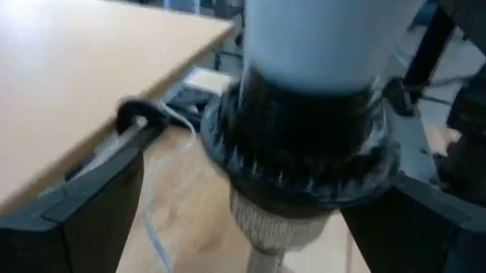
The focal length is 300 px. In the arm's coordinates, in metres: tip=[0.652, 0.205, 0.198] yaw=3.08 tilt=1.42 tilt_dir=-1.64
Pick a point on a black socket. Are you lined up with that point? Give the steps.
Black socket: at (299, 134)
Spot straight below the gripper: below the picture
Error right in the picture ≈ 0.010 m
Error up in the picture ≈ -0.027 m, ignoring height (the point only appears above the landing spot because of the viewpoint)
Picture right, in the arm's axes = (cos(yaw), sin(yaw)) = (cos(3.08), sin(3.08)) = (-0.998, 0.062)
Picture up, in the arm's axes = (-sin(yaw), cos(yaw)) = (-0.062, -0.998)
Move = error right × picture right + error up × picture up = 0.010 × (-0.998, 0.062) + (-0.027) × (-0.062, -0.998) = (-0.008, 0.028) m
New position = tip + move = (0.652, 0.205) + (-0.008, 0.028) = (0.644, 0.233) m
Distance to move = √((-0.008)² + 0.028²) = 0.029 m
Lined up (within 0.02 m)? 0.029 ≥ 0.02, so no
